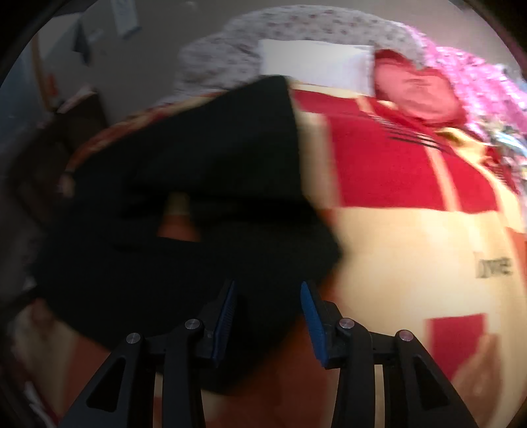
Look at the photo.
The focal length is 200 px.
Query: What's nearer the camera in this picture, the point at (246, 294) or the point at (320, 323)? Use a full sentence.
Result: For the point at (246, 294) versus the point at (320, 323), closer to the camera is the point at (320, 323).
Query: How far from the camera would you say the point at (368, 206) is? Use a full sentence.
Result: From where the picture was taken, the point at (368, 206) is about 6.6 in away.
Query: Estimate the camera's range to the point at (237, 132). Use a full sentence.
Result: The picture puts the point at (237, 132) at a depth of 6.1 in.
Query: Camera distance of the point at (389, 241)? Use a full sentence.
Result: The picture puts the point at (389, 241) at a depth of 6.0 in.
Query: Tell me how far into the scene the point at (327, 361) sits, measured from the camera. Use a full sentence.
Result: The z-distance from the camera to the point at (327, 361) is 2.4 in.
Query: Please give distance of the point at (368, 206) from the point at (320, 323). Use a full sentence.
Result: Measured point to point, the point at (368, 206) and the point at (320, 323) are 5.1 in apart.
